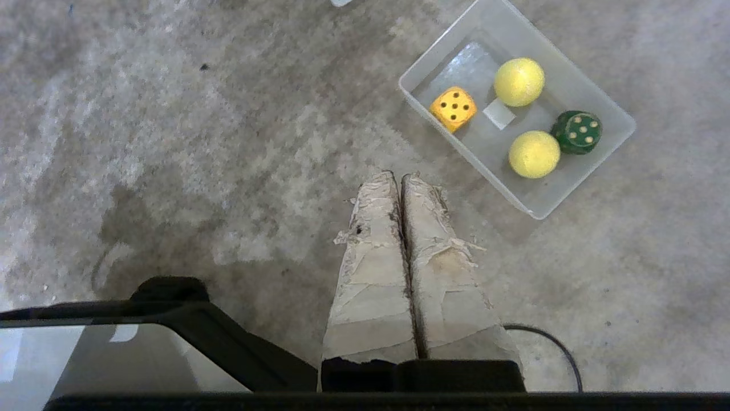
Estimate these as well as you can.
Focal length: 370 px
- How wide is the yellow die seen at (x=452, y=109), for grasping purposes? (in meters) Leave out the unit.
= 0.053
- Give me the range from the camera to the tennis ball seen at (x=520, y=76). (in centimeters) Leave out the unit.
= 49.0
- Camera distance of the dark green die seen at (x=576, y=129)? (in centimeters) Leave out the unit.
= 49.2
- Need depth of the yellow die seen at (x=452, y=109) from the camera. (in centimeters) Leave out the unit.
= 50.4
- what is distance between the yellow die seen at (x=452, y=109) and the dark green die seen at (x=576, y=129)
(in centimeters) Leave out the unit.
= 17.0
